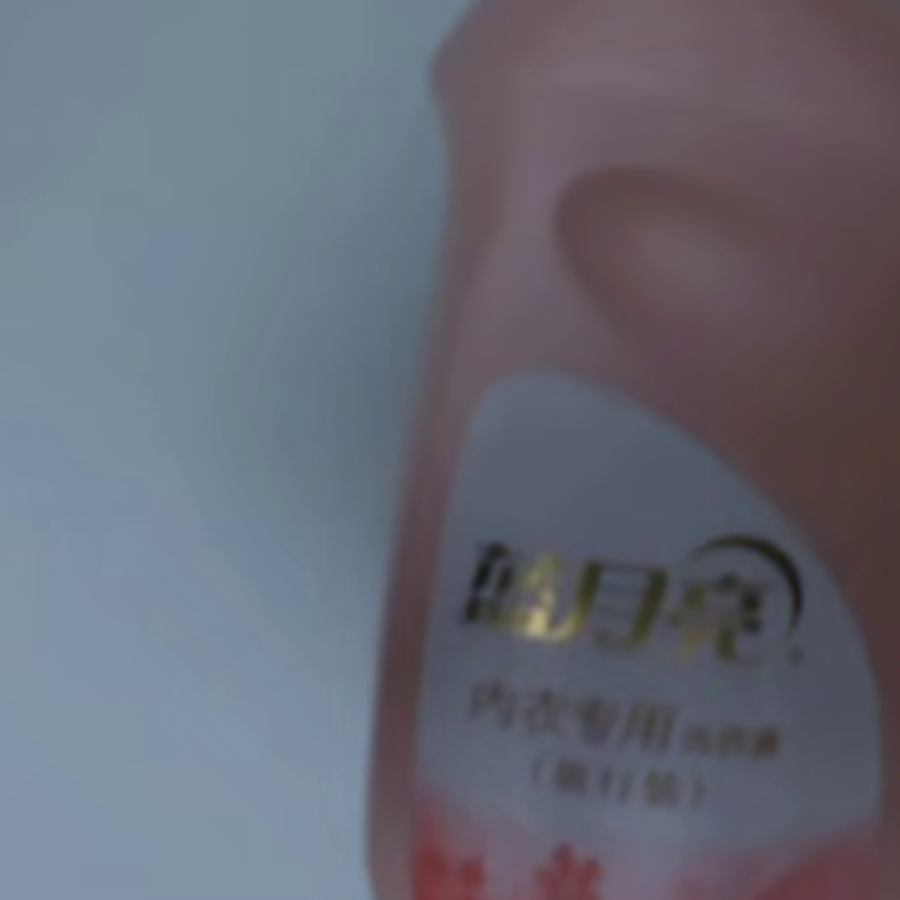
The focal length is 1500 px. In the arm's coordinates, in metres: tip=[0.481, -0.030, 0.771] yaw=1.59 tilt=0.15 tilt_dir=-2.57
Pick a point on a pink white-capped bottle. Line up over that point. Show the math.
Pink white-capped bottle: at (689, 425)
Spot straight below the gripper: (528, 644)
Offset right in the picture ≈ 0.014 m
Offset up in the picture ≈ 0.021 m
Picture right, in the arm's axes = (cos(yaw), sin(yaw)) = (cos(1.59), sin(1.59)) = (-0.019, 1.000)
Picture up, in the arm's axes = (-sin(yaw), cos(yaw)) = (-1.000, -0.019)
Move = offset right × picture right + offset up × picture up = 0.014 × (-0.019, 1.000) + 0.021 × (-1.000, -0.019) = (-0.021, 0.014) m
New position = tip + move = (0.481, -0.030) + (-0.021, 0.014) = (0.460, -0.016) m
Distance to move = √((-0.021)² + 0.014²) = 0.025 m
Lined up to begin with (within 0.02 m)? 0.025 ≥ 0.02, so no
